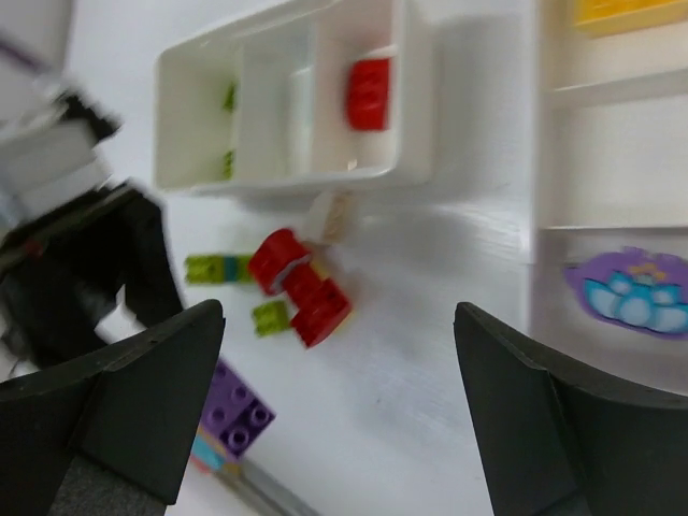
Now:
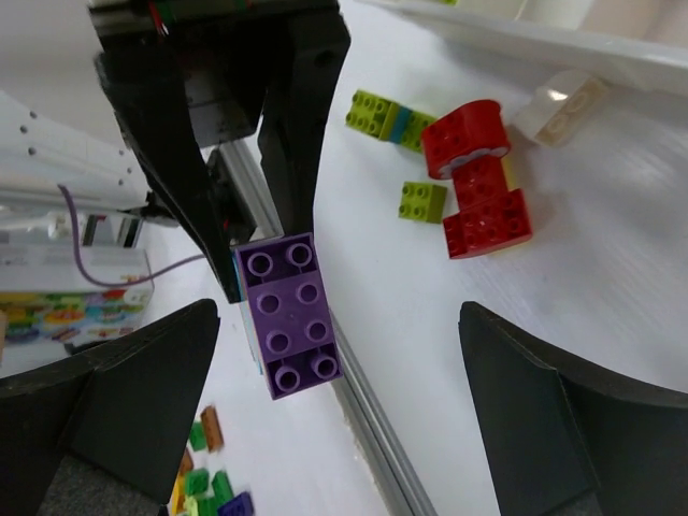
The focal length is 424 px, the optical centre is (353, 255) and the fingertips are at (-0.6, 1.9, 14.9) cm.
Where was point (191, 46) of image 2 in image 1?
[64, 252]
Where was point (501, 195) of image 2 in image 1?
[319, 287]
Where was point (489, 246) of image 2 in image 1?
[328, 326]
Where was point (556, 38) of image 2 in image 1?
[300, 180]
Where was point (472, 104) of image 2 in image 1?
[272, 235]
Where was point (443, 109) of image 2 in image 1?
[257, 245]
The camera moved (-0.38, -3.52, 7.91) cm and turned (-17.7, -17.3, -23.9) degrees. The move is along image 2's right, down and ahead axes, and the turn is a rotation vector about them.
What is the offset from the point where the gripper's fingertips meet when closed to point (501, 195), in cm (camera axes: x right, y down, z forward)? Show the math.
Same point in image 1: (319, 287)
Lens distortion: small
Without the rotation = (319, 287) rotated by (17.7, 17.3, 23.9) degrees = (464, 166)
Disparity in x = 464 - 501 = -37 px
Pixels from centre = 464 - 353 = 111 px
Depth = (focal length * move right - pixels from centre * move ahead) / disparity = (424 * (-0.38) - 111 * 7.91) / (-37) = (-161.12 - 878.01) / (-37) = -1039.13 / (-37) = 28.1 cm
Right of the camera = (x - centre x) * depth / focal length = (501 - 353) * 28.1 / 424 = 9.8 cm
Down from the camera = (y - centre y) * depth / focal length = (195 - 255) * 28.1 / 424 = -4.0 cm
Offset = (right, down, depth) - fingertips = (9.8, -4.0, 28.1) - (-0.6, 1.9, 14.9) = (10.4, -5.9, 13.2) cm
Between the fingers? no
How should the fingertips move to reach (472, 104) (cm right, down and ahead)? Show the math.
Same point in image 1: (272, 235)
Lens distortion: small
Without the rotation = (272, 235) rotated by (17.7, 17.3, 23.9) degrees = (442, 94)
Disparity in x = 442 - 472 = -30 px
Pixels from centre = 442 - 353 = 89 px
Depth = (focal length * move right - pixels from centre * move ahead) / disparity = (424 * (-0.38) - 89 * 7.91) / (-30) = (-161.12 - 703.99) / (-30) = -865.11 / (-30) = 28.8 cm
Right of the camera = (x - centre x) * depth / focal length = (472 - 353) * 28.8 / 424 = 8.1 cm
Down from the camera = (y - centre y) * depth / focal length = (104 - 255) * 28.8 / 424 = -10.3 cm
Offset = (right, down, depth) - fingertips = (8.1, -10.3, 28.8) - (-0.6, 1.9, 14.9) = (8.7, -12.2, 13.9) cm
Between the fingers? no
